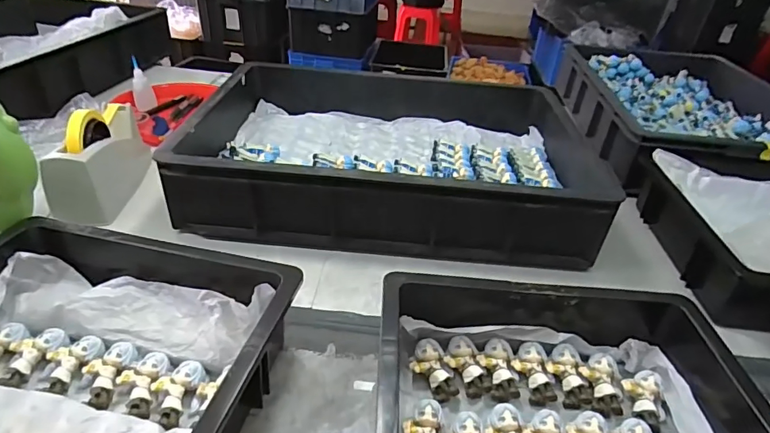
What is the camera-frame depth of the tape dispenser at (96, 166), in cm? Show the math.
Edge pixels: (108, 104), (108, 225)
Physical size across the view ≈ 17.5 cm
Size in pixels = 225 − 104 = 121 px
Focal length ≈ 460 px
Depth = focal length × physical size / size in pixels = 460 × 17.5 / 121 = 66.5 cm
